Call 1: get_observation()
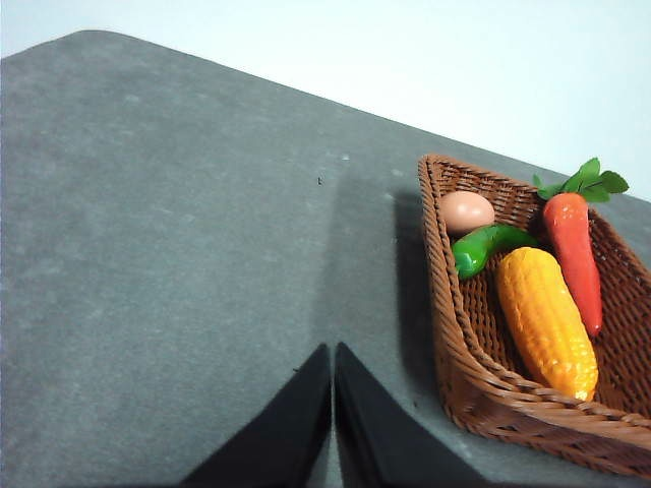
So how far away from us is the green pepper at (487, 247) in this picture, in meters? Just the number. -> 0.383
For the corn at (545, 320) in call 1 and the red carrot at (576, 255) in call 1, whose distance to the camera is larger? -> red carrot
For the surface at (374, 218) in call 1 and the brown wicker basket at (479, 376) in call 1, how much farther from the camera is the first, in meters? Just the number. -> 0.234
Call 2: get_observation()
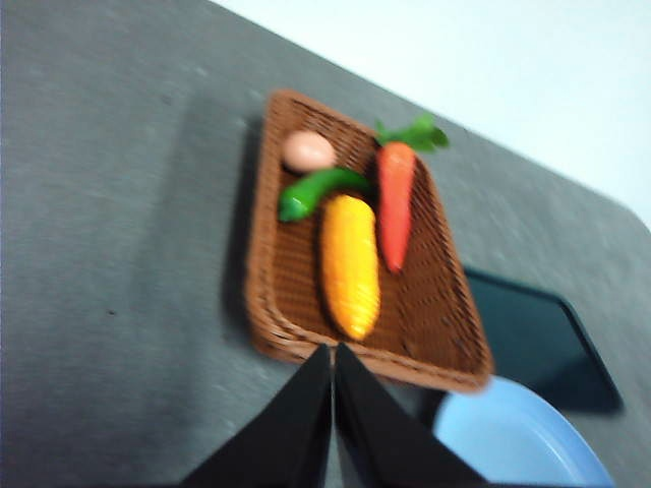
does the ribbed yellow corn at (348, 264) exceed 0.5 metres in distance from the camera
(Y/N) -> N.
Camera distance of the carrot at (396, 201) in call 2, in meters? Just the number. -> 0.460
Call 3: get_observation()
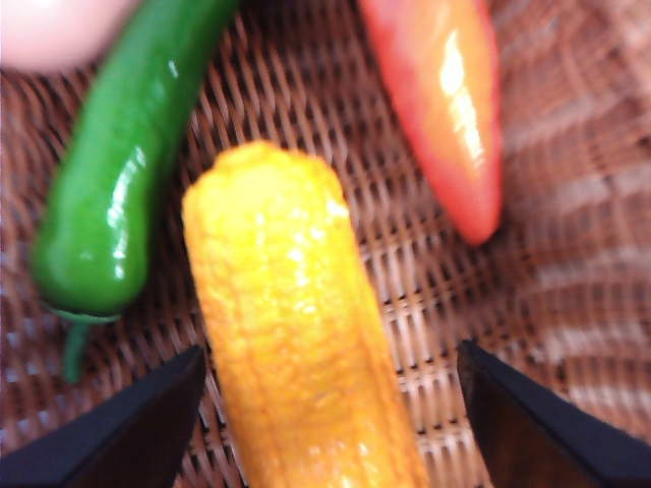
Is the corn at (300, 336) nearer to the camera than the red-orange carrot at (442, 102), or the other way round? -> corn
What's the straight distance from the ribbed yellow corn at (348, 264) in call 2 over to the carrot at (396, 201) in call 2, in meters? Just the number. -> 0.130
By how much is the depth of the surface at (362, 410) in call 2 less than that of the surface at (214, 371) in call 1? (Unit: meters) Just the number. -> 0.168
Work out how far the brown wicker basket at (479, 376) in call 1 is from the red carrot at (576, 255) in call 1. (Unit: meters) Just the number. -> 0.236
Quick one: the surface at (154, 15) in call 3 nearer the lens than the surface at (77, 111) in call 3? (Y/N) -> Y.
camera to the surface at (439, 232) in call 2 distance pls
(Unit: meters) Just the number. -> 0.445
